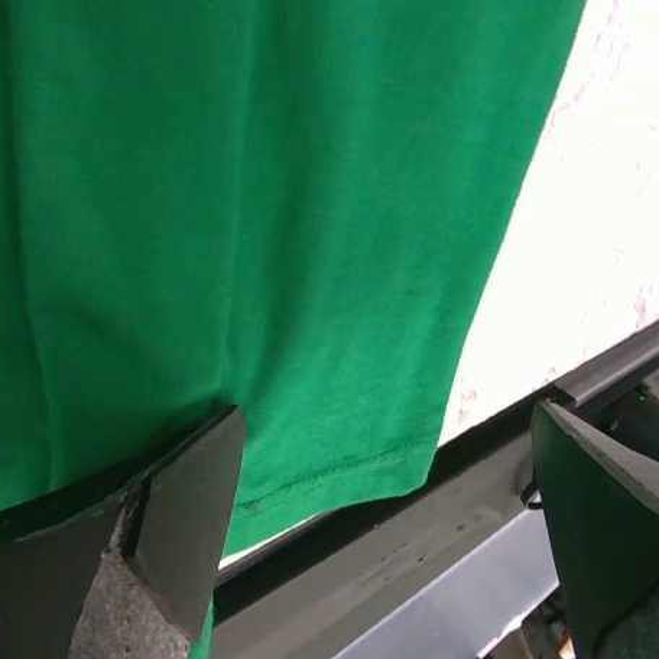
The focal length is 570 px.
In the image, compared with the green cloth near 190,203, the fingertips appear lower.
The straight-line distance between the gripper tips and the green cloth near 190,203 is 7.4cm.
